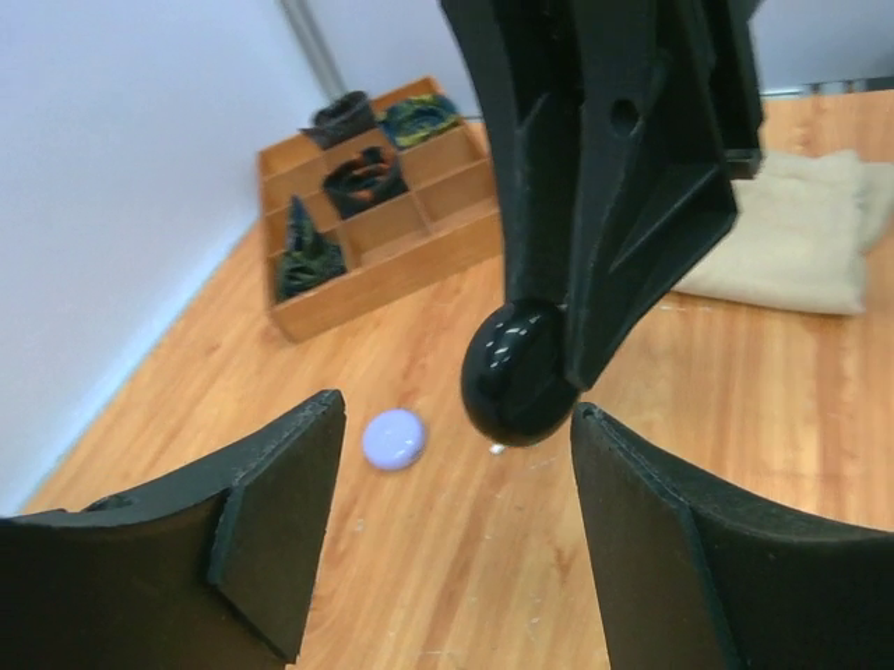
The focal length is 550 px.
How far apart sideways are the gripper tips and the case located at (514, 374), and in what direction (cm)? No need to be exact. 2 to the right
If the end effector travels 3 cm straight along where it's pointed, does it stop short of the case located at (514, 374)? nope
